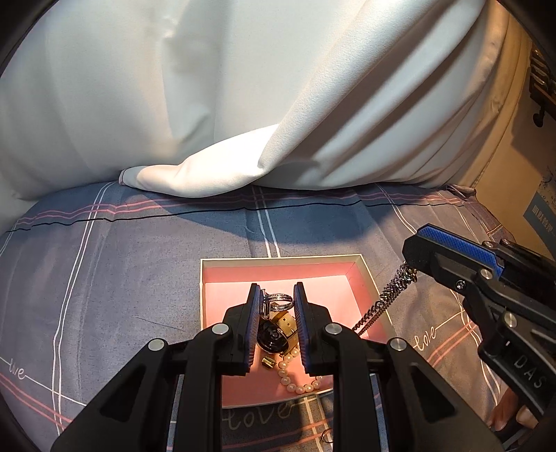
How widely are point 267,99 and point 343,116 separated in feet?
0.298

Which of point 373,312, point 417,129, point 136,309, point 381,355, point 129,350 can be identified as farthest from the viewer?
point 417,129

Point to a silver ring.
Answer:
[276, 302]

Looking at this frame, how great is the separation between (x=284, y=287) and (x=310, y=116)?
0.195 meters

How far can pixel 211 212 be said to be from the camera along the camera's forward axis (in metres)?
0.318

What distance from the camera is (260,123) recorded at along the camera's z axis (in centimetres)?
24.6

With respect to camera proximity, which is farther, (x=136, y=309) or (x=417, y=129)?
(x=417, y=129)

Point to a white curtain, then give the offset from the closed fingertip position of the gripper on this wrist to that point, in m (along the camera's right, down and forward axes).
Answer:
(209, 104), offset (-0.106, -0.234, 0.141)

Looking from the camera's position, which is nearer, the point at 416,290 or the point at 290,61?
the point at 290,61

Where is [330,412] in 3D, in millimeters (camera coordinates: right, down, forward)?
(55, 187, 160)

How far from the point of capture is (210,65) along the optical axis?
20.0cm

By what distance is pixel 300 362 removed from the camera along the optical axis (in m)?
0.199

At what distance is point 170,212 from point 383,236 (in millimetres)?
353

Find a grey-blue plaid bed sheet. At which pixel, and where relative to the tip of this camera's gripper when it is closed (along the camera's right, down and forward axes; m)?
(104, 278), offset (-0.230, 0.024, 0.079)

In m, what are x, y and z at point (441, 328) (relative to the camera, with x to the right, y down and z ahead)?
(0.256, 0.147, 0.237)

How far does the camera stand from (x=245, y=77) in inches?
7.72

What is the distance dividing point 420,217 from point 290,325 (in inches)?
16.69

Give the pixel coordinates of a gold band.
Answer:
(286, 324)

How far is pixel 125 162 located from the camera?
28.8cm

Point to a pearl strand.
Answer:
[295, 380]

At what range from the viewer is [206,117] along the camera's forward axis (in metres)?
0.292

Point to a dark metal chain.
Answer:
[386,295]

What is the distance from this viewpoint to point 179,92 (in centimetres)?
23.7
